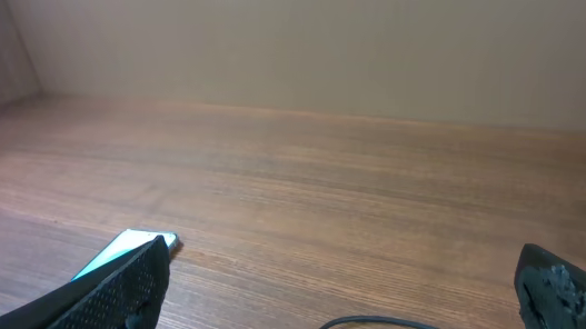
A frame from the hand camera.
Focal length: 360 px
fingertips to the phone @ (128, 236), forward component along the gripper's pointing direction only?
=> 221 mm in the pointing direction.
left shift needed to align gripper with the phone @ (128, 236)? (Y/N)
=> Y.
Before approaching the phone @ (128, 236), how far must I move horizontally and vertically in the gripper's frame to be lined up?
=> Go 227 mm left and 188 mm down.
